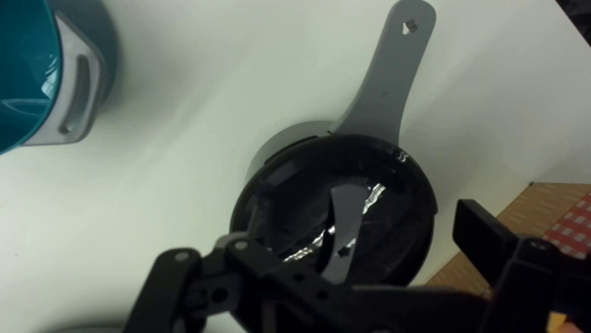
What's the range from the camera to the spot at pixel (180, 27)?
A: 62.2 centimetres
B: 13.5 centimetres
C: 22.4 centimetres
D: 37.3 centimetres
C
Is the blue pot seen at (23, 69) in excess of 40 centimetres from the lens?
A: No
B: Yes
A
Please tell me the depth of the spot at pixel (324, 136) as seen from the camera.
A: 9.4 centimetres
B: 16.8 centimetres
B
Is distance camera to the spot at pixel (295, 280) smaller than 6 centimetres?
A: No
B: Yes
A
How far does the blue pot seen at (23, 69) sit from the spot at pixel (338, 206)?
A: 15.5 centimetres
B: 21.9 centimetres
B
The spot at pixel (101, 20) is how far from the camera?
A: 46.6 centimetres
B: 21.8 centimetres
B
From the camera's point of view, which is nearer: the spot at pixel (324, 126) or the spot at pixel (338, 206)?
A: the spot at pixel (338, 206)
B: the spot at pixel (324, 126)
A
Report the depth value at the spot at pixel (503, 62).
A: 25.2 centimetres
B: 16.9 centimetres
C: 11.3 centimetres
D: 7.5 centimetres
A
